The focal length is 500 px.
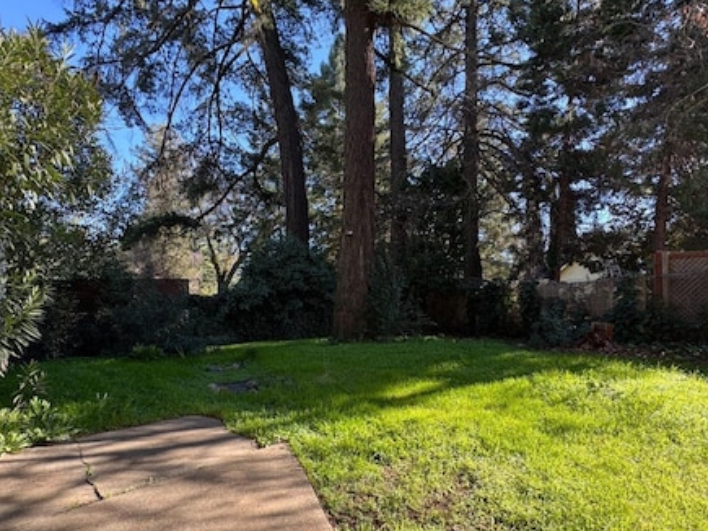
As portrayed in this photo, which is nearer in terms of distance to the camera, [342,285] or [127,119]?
[342,285]

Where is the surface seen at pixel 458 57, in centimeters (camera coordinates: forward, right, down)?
(1097, 219, -437)

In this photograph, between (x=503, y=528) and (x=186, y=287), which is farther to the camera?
(x=186, y=287)

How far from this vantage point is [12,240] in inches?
114

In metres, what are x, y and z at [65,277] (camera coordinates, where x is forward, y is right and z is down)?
(6.19, -3.68, 0.17)

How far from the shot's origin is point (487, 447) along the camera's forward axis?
290 centimetres

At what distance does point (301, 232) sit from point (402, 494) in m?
8.73

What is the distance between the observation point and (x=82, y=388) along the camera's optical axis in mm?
4447

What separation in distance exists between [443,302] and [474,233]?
217cm

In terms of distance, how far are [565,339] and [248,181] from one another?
11108 mm

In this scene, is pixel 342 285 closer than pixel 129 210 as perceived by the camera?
Yes

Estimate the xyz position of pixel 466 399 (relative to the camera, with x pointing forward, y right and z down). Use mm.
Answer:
(3860, 877, 1065)

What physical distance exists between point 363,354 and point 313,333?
354 cm

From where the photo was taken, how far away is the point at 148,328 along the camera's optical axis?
668 cm

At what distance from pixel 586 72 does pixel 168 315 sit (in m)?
9.11

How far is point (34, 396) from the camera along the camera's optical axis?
3.57 metres

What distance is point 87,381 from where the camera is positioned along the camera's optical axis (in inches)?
185

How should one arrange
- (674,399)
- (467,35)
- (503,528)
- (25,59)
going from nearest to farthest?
(503,528), (25,59), (674,399), (467,35)

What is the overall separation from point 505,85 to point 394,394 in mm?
10318

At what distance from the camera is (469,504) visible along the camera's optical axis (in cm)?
225

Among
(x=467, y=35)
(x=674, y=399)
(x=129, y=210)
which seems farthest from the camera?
(x=467, y=35)

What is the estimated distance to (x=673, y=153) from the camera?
891 cm

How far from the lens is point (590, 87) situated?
10.6 meters
